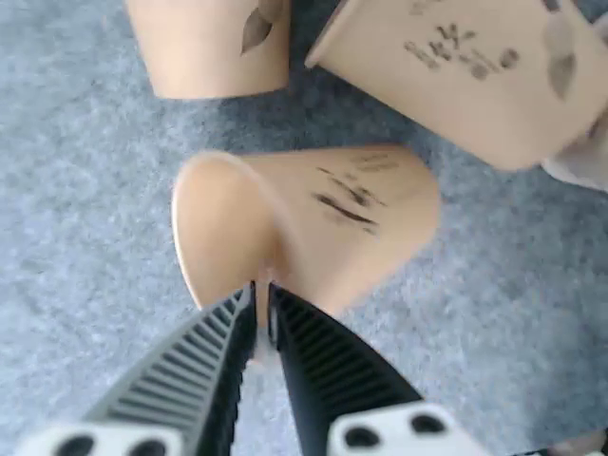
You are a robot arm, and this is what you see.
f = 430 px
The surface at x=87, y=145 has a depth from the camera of 21.5cm.
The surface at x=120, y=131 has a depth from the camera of 21.1cm.
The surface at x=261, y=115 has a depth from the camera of 20.4cm.
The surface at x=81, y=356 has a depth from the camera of 25.8cm.
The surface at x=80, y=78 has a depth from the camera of 20.2cm.
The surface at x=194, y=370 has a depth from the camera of 9.3cm.
